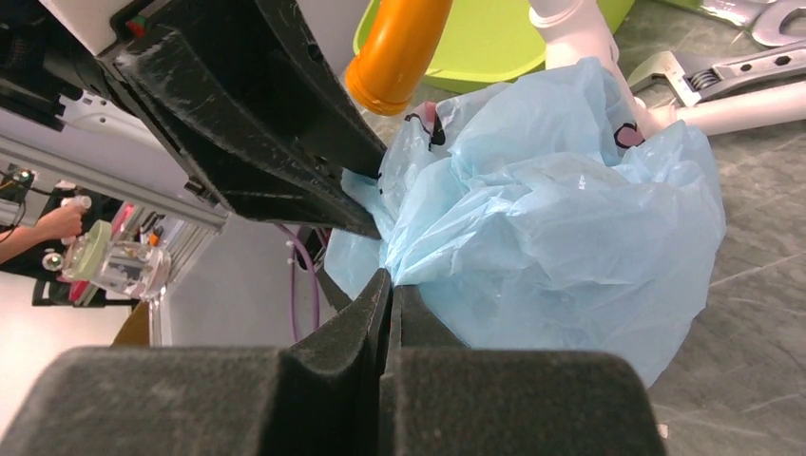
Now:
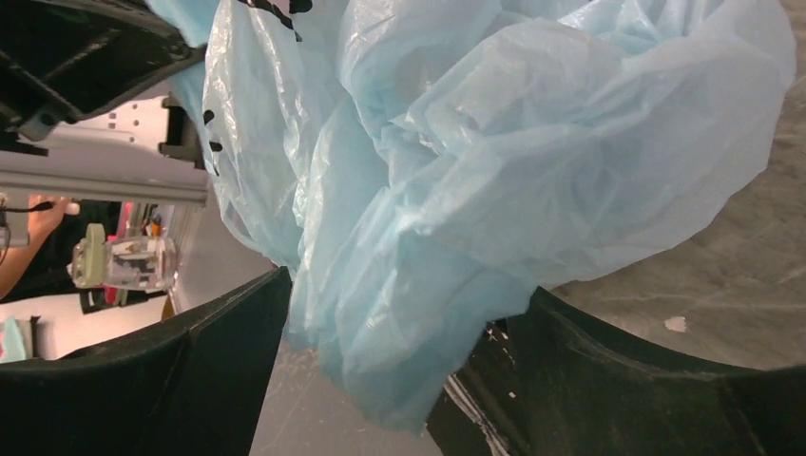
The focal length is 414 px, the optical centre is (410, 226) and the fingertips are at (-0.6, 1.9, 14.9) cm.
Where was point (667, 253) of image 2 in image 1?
[665, 372]
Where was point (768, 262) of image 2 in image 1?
[736, 394]
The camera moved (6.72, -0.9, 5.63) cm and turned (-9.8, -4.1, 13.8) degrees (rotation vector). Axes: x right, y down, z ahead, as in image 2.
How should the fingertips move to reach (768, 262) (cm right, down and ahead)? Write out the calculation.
In image 1: (736, 394)
Lens distortion: small
With the camera's turn undone = (736, 394) rotated by (9.8, 4.1, -13.8) degrees = (797, 238)
Shift in x = 797 - 768 = 29 px
Pixels from centre = 797 - 410 = 387 px
Depth = (focal length * move right - pixels from centre * move ahead) / shift = (414 * 6.72 - 387 * 5.63) / 29 = (2782.08 - 2178.81) / 29 = 603.27 / 29 = 20.8 cm
Right of the camera ~ 18.3 cm
Down from the camera ~ 1.8 cm
From the fingertips = (right, down, depth) - fingertips = (18.3, 1.8, 20.8) - (-0.6, 1.9, 14.9) = (18.9, -0.1, 5.9) cm
Between the fingers? no
